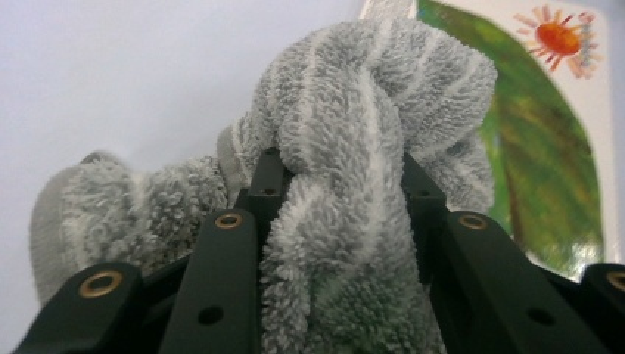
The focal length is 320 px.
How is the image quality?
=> The photo is evenly lit but a little soft and grainy.
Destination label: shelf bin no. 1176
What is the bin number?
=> The bin number is 1176.
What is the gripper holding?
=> It is holding a fluffy grey fabric item with pale stripes between its black fingers.
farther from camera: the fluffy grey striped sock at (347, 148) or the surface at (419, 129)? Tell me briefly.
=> It would be the surface at (419, 129).
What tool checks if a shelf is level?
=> A spirit level
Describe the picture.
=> A black gripper holds a fluffy grey striped fabric item above a pale surface, with a picture of a green hill and an orange sun behind it.
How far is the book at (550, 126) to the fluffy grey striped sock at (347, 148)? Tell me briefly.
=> Approximately 122 millimetres.
